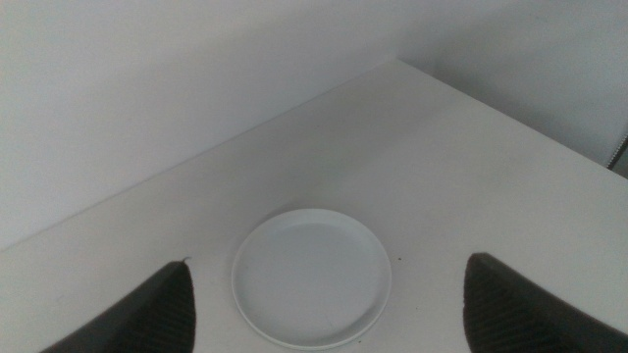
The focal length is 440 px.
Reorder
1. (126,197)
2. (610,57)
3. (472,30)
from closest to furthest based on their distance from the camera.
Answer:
(126,197)
(610,57)
(472,30)

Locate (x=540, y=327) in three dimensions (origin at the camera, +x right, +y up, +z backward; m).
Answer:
(0.041, -0.027, -0.082)

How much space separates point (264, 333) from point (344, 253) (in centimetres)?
14.4

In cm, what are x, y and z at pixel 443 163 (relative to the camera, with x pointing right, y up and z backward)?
(19.1, 2.4, -68.4)

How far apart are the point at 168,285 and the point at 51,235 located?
1.978 ft

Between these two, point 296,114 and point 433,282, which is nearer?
point 433,282

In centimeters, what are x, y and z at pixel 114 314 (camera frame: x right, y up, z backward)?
(-4.1, -2.7, -8.9)

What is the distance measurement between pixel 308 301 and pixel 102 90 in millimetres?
364

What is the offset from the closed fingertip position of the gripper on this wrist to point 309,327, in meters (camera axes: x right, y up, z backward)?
(-0.014, -0.138, -0.380)

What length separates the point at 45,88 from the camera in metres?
0.512

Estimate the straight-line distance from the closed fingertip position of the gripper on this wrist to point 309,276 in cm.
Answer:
43.8

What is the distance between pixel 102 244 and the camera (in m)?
0.593

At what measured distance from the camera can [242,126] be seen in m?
0.750

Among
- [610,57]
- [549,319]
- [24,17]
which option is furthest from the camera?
[610,57]

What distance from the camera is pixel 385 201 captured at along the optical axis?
632mm

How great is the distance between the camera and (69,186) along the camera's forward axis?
0.604 m

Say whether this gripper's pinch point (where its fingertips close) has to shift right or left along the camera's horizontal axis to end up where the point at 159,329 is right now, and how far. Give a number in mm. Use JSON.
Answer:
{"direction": "left", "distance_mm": 38}

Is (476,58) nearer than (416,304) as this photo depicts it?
No

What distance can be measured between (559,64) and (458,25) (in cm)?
22.7

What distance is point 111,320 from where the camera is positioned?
3.38 inches

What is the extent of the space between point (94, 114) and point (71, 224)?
16.4 centimetres

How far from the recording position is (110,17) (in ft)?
1.690

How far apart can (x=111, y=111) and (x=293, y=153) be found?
268mm

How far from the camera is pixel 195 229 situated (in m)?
0.607

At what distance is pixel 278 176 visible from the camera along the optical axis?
67.4cm

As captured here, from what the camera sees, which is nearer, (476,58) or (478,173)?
(478,173)

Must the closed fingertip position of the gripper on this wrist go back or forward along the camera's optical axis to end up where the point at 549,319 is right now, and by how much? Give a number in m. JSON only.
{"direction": "back", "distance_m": 0.037}
